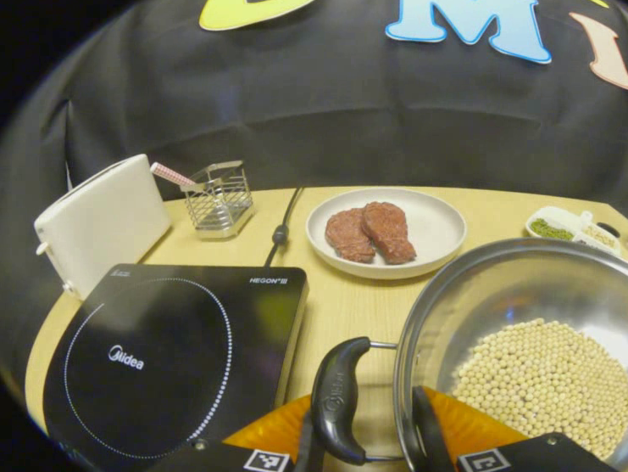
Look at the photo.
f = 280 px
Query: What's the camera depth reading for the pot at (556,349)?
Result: 151 millimeters.
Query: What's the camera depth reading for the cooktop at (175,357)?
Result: 183 millimeters.
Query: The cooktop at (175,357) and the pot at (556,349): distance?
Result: 340 millimeters.
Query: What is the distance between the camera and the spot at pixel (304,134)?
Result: 530 millimeters.
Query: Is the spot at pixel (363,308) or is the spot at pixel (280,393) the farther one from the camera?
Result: The spot at pixel (363,308).
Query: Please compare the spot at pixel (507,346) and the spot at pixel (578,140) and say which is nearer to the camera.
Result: The spot at pixel (507,346).
